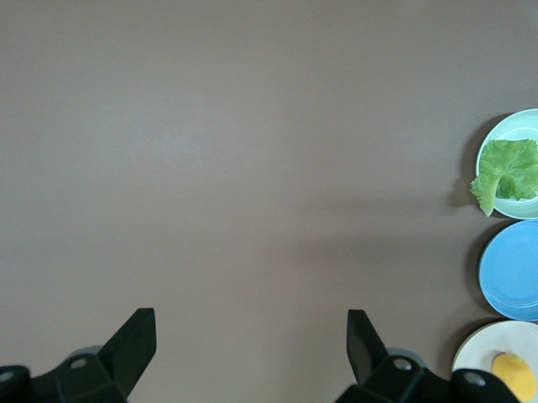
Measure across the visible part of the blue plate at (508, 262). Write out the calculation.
True size ≈ 17.5 cm
Edge pixels: (508, 227), (508, 316)
Size in pixels = 316 − 227 = 89 px
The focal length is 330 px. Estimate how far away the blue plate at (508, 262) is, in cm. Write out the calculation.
Distance from the camera = focal length × true size / size in pixels = 330 × 17.5 / 89 = 64.9 cm
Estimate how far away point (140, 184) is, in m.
0.621
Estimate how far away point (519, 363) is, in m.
0.612
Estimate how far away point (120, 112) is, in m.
0.605
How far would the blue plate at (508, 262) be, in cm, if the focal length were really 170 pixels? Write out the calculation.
Distance from the camera = focal length × true size / size in pixels = 170 × 17.5 / 89 = 33.4 cm
